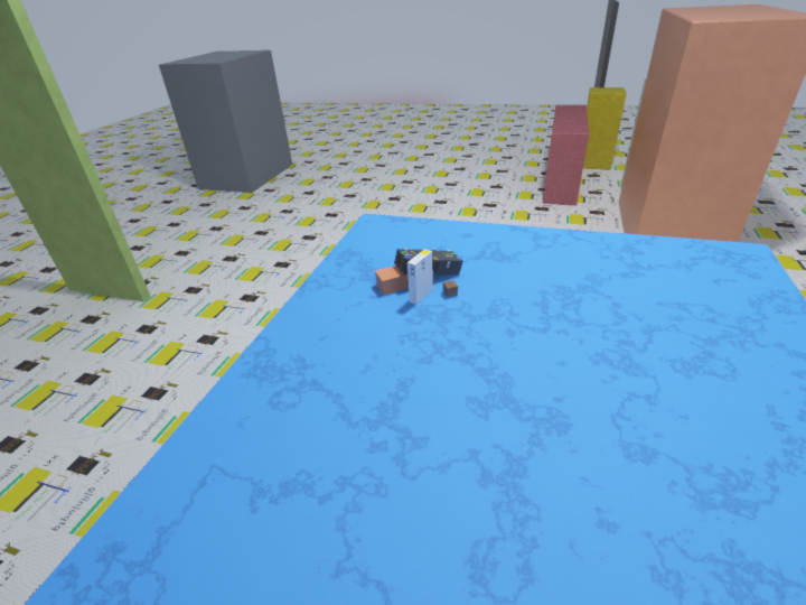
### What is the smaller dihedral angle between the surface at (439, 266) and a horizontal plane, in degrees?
About 88 deg.

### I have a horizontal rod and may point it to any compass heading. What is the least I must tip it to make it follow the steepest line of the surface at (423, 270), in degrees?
About 90 deg.

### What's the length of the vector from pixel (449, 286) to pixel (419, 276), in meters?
About 0.07m.

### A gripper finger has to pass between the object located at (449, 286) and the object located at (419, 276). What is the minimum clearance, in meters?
About 0.02m.

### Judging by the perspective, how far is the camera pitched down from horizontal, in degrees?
About 35 deg.

